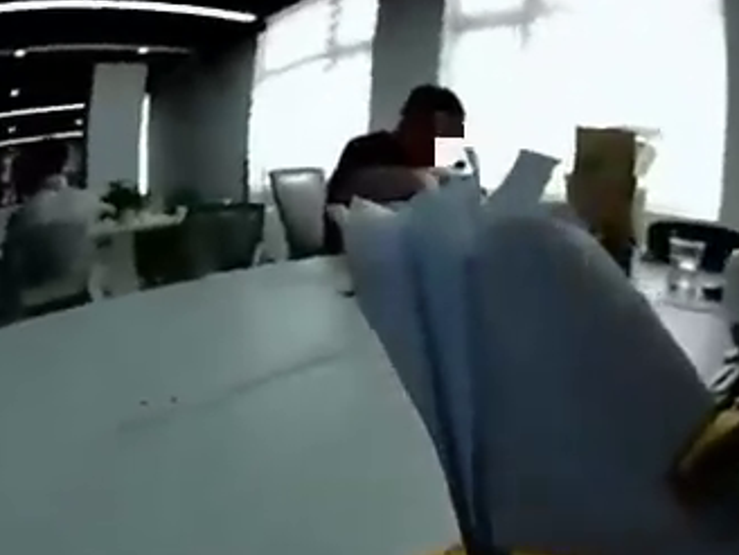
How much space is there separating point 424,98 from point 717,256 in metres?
1.103

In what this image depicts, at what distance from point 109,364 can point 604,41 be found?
8.506 feet

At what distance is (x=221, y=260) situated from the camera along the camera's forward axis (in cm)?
167.4

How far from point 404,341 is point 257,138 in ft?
15.290

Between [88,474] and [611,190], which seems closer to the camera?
[88,474]

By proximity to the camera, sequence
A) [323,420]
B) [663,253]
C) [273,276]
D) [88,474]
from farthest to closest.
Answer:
1. [663,253]
2. [273,276]
3. [323,420]
4. [88,474]

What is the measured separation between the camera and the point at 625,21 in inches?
78.74

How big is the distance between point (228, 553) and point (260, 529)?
0.095ft

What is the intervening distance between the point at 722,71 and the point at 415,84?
192.8 centimetres

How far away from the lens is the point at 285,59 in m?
4.072

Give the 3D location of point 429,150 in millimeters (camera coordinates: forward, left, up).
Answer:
(1428, -172, 394)

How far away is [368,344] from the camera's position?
59.6 cm

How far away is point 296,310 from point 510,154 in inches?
87.11

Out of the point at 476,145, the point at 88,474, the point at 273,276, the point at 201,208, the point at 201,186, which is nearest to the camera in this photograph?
the point at 88,474

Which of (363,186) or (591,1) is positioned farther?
(591,1)

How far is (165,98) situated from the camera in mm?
5993

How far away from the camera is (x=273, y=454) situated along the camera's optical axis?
0.346m

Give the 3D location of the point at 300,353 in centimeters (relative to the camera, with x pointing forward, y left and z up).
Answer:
(56.8, 8.5, -8.9)

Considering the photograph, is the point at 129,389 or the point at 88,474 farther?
the point at 129,389

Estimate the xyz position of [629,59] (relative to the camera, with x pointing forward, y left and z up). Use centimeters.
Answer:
(202.3, -126.5, 118.6)

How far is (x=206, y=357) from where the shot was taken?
0.561 m

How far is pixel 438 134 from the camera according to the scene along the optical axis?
4.718 ft

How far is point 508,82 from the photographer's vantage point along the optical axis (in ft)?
8.434
